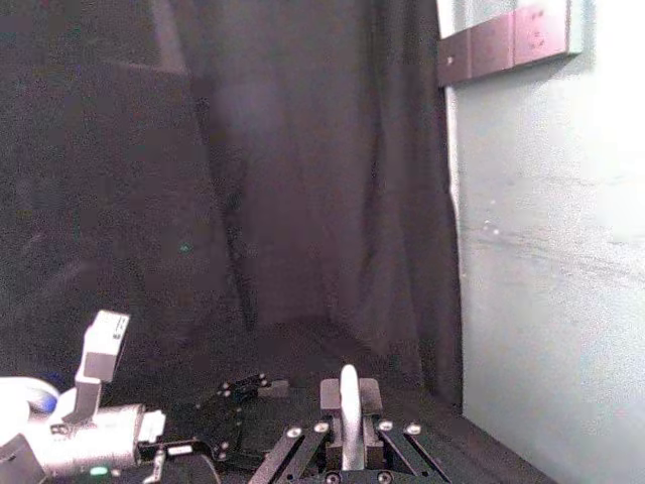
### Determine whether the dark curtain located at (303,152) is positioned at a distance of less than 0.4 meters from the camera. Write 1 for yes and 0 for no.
0

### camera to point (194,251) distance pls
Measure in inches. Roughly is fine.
31 inches.

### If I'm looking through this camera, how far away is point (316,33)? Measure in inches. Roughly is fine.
It's about 30 inches away.

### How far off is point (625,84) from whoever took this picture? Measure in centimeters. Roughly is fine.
55 centimeters.

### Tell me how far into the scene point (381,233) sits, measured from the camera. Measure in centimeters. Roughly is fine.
88 centimeters, roughly.

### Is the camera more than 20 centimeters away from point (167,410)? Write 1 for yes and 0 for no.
1

